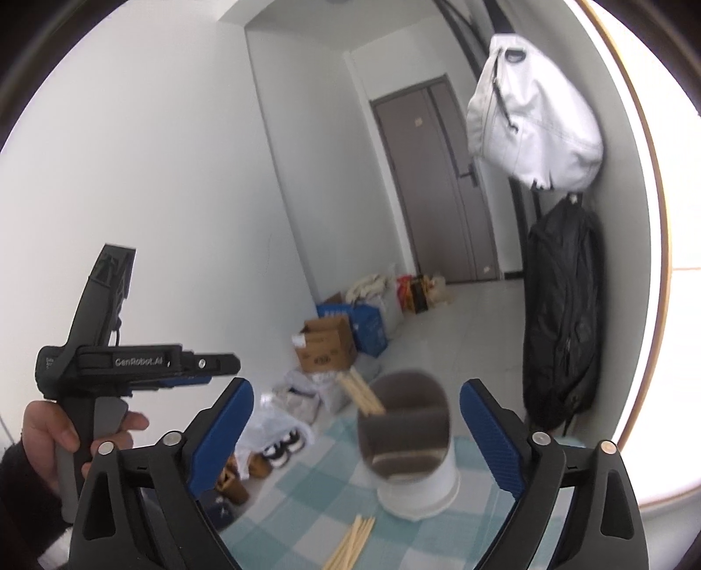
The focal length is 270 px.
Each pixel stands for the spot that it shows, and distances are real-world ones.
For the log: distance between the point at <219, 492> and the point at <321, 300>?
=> Roughly 47.7 in in a straight line.
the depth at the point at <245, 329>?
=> I'd say 45.8 in.
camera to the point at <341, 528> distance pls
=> Maybe 10.8 in.
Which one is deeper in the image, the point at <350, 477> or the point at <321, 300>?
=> That would be the point at <321, 300>.
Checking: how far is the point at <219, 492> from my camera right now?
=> The camera is 26.9 in from the point at <219, 492>.
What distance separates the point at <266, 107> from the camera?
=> The camera is 50.1 in from the point at <266, 107>.
